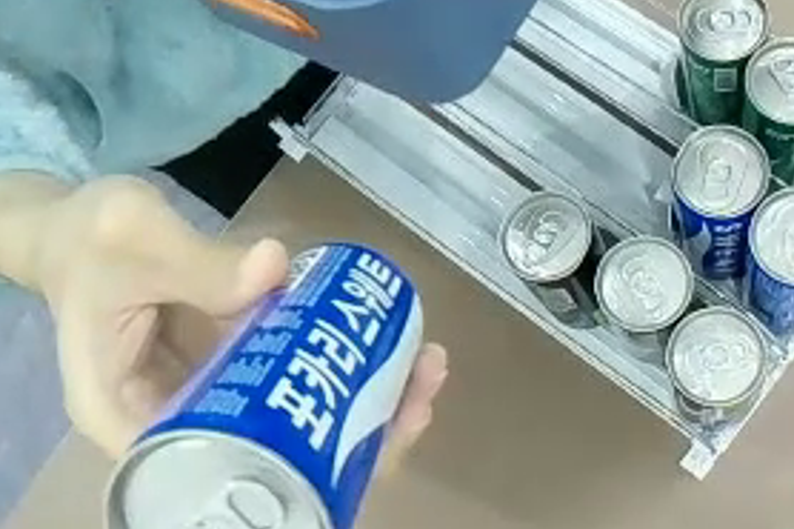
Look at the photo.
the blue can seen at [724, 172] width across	4.3 cm
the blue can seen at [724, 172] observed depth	52.5 cm
